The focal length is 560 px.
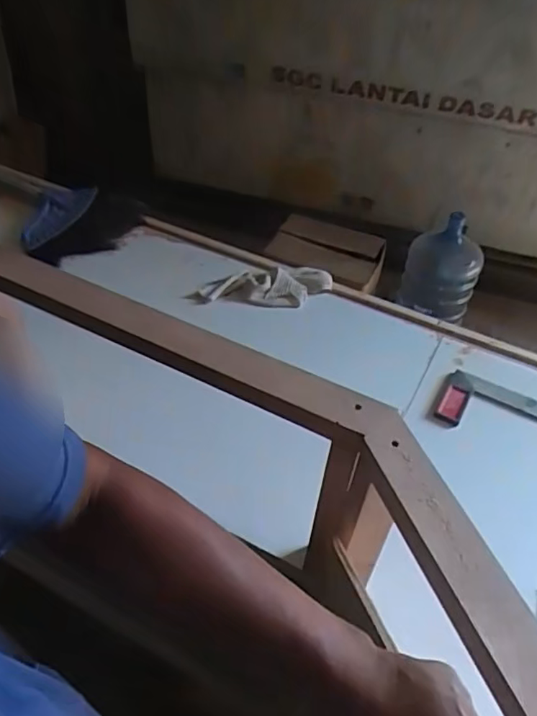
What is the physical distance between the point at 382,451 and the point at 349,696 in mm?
190

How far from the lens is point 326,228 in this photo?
8.006ft

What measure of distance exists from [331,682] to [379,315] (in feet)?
2.729

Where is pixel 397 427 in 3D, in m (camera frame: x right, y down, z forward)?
(0.117, 0.063, 0.505)

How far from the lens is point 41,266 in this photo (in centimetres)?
67.0

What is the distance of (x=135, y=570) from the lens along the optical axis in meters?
0.390

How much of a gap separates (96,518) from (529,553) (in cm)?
61.7

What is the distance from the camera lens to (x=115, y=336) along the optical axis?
61.5 centimetres

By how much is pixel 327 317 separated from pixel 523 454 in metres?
0.449

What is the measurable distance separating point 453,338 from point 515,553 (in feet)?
1.460

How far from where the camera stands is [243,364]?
55.5 centimetres

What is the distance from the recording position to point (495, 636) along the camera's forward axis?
1.243 ft

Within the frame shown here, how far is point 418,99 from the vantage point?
2.547m

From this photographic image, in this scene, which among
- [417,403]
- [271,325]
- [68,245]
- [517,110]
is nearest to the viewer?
[417,403]

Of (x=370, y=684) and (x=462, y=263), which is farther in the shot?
(x=462, y=263)

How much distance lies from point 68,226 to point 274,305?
0.606m

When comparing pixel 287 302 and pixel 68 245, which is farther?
pixel 68 245

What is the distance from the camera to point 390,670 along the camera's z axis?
394 mm

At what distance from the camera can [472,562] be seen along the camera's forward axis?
0.423 m

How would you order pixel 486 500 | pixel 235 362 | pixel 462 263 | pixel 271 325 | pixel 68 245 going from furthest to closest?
pixel 462 263, pixel 68 245, pixel 271 325, pixel 486 500, pixel 235 362

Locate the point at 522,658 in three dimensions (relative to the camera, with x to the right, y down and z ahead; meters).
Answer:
(0.168, 0.198, 0.370)

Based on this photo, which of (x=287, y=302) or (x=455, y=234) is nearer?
(x=287, y=302)

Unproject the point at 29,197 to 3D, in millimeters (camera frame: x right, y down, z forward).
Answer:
(-606, -406, 1415)
